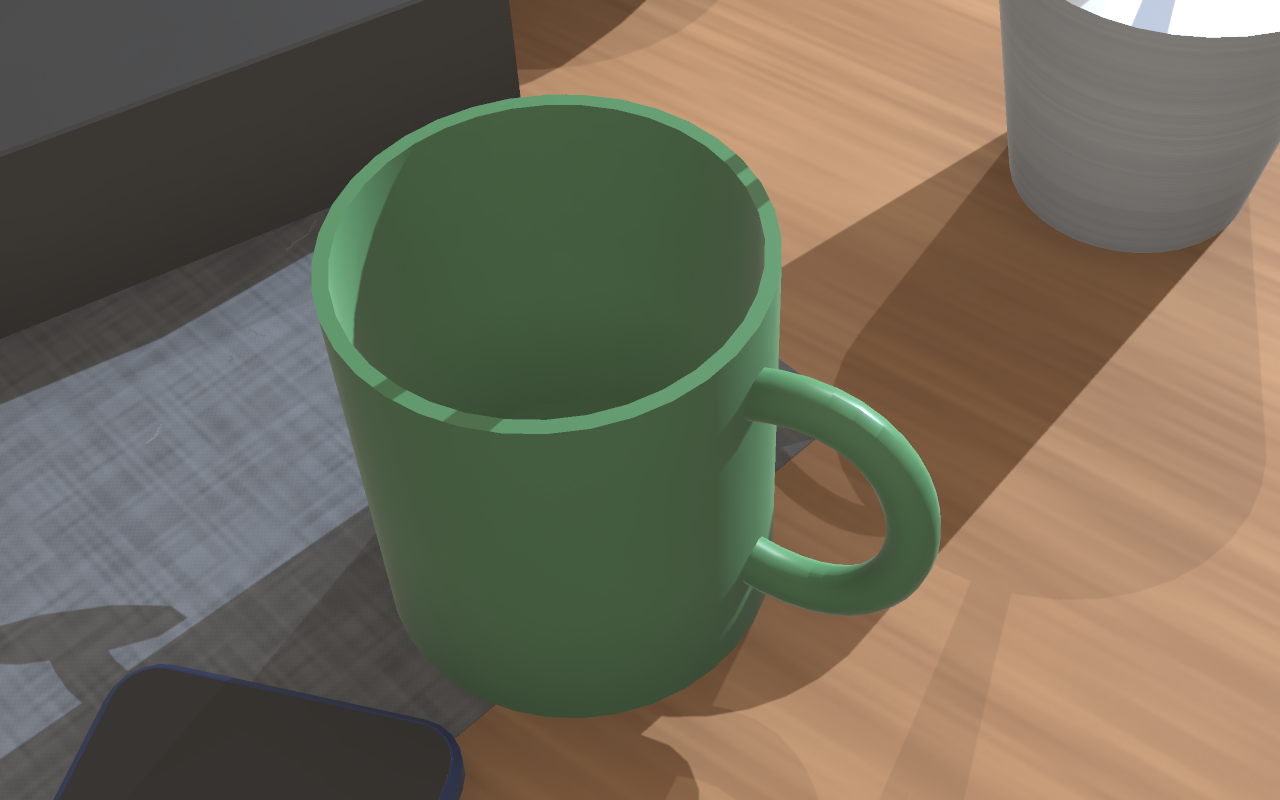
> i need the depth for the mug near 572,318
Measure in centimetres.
38.4 centimetres.
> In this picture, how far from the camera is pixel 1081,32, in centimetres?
38.0 centimetres.
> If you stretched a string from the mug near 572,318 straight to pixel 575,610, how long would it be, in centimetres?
8.1 centimetres.
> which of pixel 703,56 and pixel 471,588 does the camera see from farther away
Pixel 703,56.
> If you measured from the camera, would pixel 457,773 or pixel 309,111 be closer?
Pixel 457,773.
